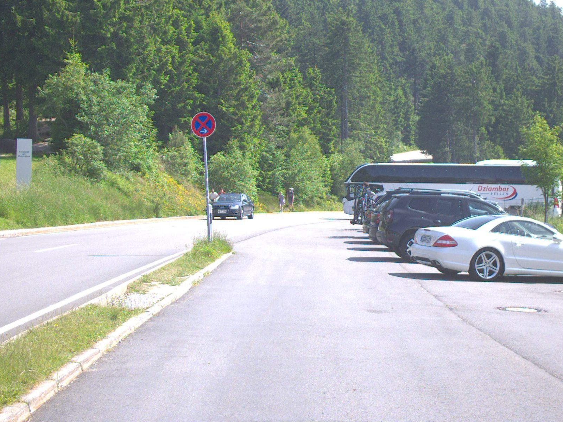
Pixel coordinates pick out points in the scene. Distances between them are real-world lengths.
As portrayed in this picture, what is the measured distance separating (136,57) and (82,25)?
4101 millimetres

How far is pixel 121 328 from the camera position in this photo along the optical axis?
12869 millimetres

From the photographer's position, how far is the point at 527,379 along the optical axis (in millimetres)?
10293

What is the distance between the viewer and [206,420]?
8260 millimetres

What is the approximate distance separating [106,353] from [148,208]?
54.9 meters

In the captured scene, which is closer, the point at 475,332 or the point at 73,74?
the point at 475,332

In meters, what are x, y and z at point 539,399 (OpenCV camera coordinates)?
(1.98, 1.44, 9.23)

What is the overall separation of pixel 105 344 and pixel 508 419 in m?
4.54

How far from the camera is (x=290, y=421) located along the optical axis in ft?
26.6

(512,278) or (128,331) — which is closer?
(128,331)

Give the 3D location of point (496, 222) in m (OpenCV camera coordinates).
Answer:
(4.19, 0.23, 23.41)

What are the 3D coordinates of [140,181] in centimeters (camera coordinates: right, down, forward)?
(-813, -168, 6963)

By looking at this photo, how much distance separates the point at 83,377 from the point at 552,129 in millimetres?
36425

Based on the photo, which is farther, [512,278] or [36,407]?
[512,278]

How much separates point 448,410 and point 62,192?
4698cm

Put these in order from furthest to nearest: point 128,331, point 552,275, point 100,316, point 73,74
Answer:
point 73,74 → point 552,275 → point 100,316 → point 128,331

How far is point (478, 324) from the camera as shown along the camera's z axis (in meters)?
15.1

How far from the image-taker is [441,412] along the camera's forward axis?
860 cm

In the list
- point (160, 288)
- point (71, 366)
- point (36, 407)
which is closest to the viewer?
point (36, 407)

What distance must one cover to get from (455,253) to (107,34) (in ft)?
196

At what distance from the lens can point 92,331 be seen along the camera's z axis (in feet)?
40.2

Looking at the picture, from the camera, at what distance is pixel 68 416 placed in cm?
830

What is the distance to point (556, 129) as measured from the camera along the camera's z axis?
144 ft
